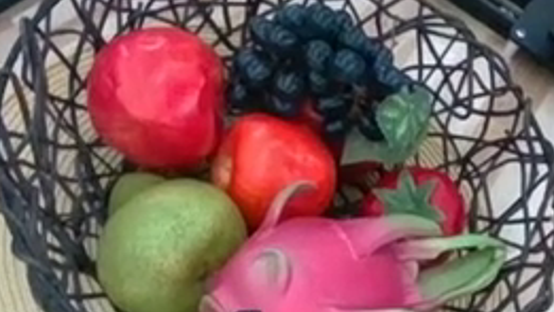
To touch the dragon fruit near <338, 287> and then the red apple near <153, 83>, should the gripper travel to the right or left?
=> left
Where should a robot be, left or right of the green pear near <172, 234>, to pull it away from the side edge of the picture it's nearest?
=> right
Suppose a fan blew on the green pear from the side that faces the centre of the picture. Which way would it get pushed, right or left?
=> left
Which way would a fan aimed from the red apple at the dragon fruit near <338, 287> push the air, left or right as seen by the camera?
=> right
